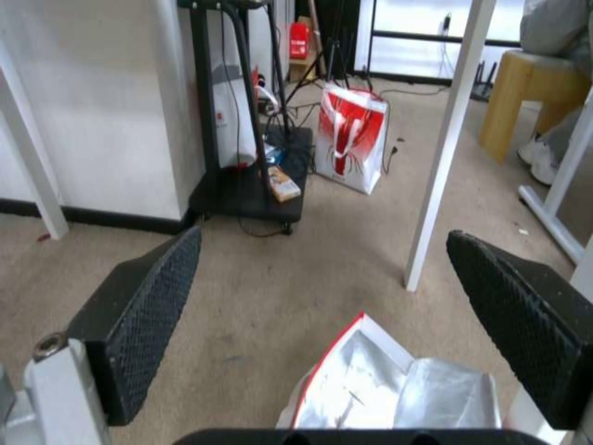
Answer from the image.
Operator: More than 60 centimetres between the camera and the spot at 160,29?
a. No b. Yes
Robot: b.
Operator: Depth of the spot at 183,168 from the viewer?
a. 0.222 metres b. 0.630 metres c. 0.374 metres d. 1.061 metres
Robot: d.
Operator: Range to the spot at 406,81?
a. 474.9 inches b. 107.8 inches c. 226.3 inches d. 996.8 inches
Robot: b.
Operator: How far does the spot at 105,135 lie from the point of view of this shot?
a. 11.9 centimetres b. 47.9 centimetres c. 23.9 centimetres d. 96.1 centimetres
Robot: d.
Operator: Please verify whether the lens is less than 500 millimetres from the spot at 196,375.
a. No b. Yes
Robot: a.
